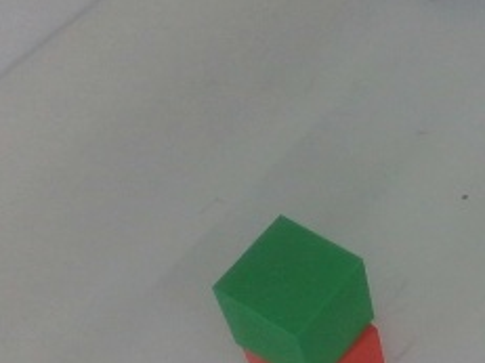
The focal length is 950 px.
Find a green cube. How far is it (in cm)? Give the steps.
Pixel: (290, 292)
Opposite edges: (244, 255), (349, 343)
Size in the image = √((349 - 244)² + (343 - 255)²) = 137 px
Physical size ≈ 6.4 cm
Depth = focal length · physical size / size in the image = 950 · 6.4 / 137 = 44.4 cm
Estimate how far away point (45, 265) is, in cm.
62.7
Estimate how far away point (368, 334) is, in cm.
46.8
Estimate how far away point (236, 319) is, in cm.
44.4
